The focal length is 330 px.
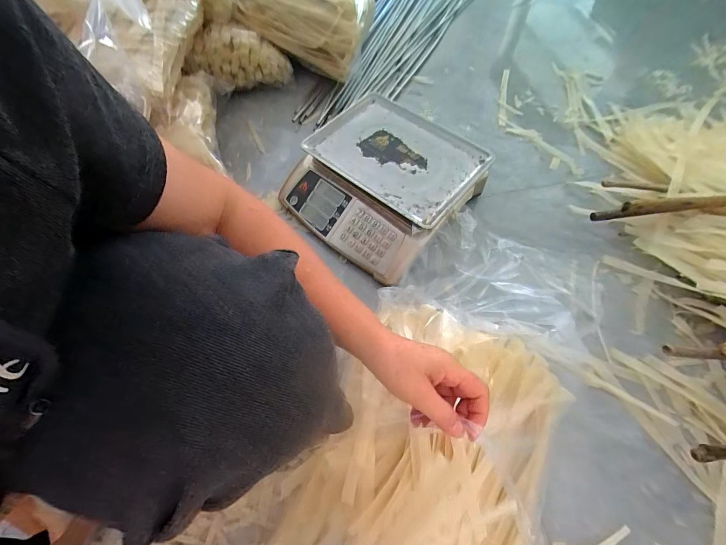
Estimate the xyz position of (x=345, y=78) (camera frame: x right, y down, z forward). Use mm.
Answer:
(-48, -538, 904)

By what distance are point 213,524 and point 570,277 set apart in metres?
0.763

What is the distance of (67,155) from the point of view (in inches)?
5.71

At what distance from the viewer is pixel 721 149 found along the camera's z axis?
694 millimetres

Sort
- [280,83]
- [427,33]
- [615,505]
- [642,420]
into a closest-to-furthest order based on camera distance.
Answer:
[615,505]
[642,420]
[280,83]
[427,33]

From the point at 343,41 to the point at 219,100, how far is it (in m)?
0.385

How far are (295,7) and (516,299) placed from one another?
0.880m

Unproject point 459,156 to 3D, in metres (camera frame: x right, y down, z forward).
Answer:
(0.204, -0.246, 0.688)

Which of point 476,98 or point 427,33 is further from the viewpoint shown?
point 427,33

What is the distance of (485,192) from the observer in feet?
2.428

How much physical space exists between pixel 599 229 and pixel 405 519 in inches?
26.71

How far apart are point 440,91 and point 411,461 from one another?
901 mm

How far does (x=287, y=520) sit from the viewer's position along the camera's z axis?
44.7 centimetres

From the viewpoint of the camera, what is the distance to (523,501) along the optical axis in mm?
421

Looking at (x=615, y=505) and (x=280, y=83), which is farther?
(x=280, y=83)

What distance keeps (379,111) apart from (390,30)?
1.948 ft

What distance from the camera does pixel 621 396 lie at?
548mm

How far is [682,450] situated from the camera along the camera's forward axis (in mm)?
511

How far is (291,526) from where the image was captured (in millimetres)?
445

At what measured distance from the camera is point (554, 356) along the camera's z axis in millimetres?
555

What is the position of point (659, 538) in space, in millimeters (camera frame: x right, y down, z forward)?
(423, 379, 465)

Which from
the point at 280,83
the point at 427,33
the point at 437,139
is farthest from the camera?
the point at 427,33
